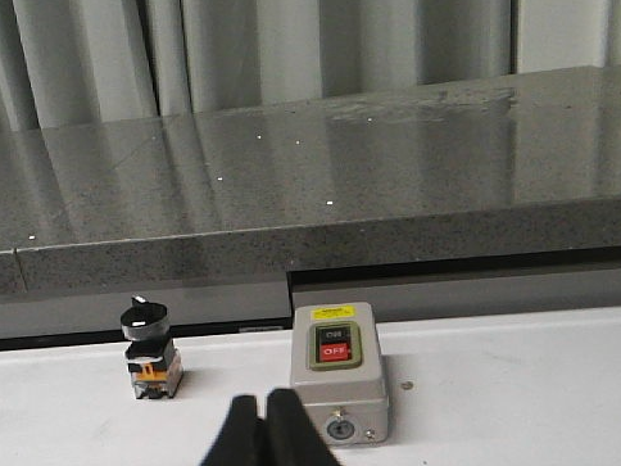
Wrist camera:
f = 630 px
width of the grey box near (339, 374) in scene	0.057 metres
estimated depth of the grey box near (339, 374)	0.381 metres
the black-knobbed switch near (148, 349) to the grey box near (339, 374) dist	0.146 metres
